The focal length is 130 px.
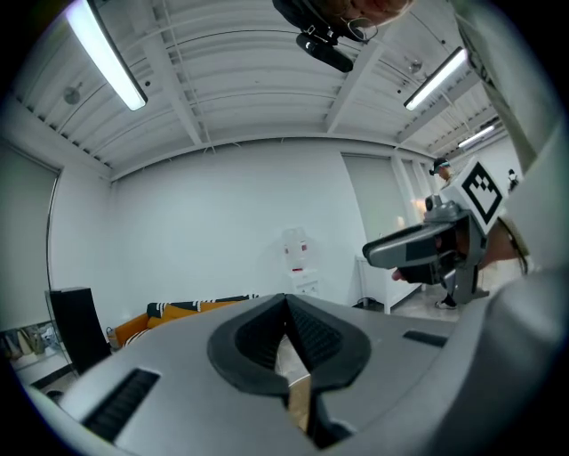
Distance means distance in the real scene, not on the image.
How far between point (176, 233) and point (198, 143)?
4.236 feet

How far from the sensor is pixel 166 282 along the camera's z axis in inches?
55.59

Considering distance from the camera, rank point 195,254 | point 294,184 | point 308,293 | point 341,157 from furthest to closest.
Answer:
point 341,157 > point 294,184 > point 195,254 > point 308,293

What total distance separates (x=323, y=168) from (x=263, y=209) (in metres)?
1.14

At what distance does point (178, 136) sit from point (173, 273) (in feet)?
6.50

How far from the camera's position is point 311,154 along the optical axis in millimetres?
1982

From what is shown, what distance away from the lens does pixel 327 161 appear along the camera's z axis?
6.582 ft

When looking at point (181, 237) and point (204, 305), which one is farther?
point (181, 237)

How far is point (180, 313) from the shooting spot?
1.23 metres

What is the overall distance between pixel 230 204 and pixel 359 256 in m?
1.95

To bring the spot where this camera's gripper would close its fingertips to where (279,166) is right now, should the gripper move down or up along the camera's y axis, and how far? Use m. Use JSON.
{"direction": "up", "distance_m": 0.964}

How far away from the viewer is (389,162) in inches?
98.95

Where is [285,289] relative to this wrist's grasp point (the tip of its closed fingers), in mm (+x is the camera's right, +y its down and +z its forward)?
(8, 736, 1519)

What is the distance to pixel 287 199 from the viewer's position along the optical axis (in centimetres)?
180.4

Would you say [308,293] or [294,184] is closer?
[308,293]

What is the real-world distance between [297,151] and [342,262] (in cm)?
180.6

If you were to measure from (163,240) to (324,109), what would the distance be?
3.00m

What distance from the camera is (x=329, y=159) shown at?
79.49 inches

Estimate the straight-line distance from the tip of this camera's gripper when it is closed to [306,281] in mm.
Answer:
1365

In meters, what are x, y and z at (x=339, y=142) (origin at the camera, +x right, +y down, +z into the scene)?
(1.007, -1.590, 2.138)

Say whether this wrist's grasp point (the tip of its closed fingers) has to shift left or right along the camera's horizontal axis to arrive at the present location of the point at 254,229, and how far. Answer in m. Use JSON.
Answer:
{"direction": "left", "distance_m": 0.388}

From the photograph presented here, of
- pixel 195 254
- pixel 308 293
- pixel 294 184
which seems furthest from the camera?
pixel 294 184

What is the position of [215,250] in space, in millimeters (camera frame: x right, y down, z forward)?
(-872, 285, 1582)

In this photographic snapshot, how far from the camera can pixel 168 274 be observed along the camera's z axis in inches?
56.45

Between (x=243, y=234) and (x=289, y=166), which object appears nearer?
(x=243, y=234)

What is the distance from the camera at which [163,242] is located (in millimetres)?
1483

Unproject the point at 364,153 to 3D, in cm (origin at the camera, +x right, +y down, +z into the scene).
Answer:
(164.9, -153.1, 231.7)
